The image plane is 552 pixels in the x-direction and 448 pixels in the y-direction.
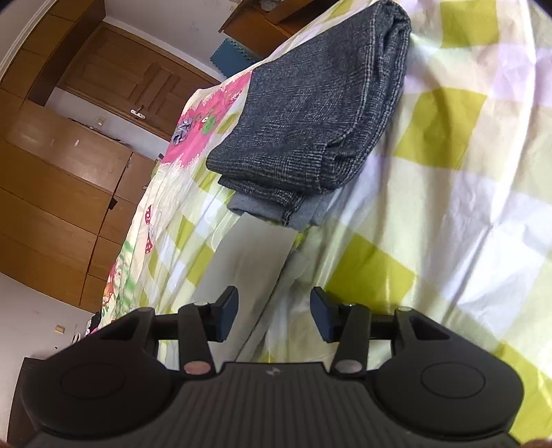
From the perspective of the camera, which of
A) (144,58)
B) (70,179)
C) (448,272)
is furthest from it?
(144,58)

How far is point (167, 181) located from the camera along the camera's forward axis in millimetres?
693

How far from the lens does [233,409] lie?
0.043 meters

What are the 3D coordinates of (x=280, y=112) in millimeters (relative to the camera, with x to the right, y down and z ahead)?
(8, -112, 223)

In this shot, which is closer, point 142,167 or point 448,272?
point 448,272

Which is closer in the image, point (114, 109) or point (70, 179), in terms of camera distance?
point (70, 179)

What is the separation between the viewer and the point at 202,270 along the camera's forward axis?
0.302 m

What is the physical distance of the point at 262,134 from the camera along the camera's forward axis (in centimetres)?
22.5

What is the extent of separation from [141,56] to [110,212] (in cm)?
169.0

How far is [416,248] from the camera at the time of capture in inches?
4.29

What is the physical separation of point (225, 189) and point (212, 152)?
6.9cm

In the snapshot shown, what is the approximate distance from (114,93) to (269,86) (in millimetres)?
2688

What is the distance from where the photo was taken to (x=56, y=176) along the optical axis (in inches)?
62.15

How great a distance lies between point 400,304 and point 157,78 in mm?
2938

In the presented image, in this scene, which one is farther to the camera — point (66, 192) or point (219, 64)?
point (219, 64)

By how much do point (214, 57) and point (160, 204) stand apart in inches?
83.42

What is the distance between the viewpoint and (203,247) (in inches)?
12.63

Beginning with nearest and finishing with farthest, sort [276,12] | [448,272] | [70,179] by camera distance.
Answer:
[448,272] → [276,12] → [70,179]

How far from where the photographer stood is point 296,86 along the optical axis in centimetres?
22.8

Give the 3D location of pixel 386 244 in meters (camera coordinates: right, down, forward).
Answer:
(0.061, 0.007, 0.127)

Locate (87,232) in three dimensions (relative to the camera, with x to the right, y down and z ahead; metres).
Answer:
(-1.630, 0.014, 1.855)

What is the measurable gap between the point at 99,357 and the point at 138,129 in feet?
9.225

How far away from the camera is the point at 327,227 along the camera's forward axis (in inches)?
7.17
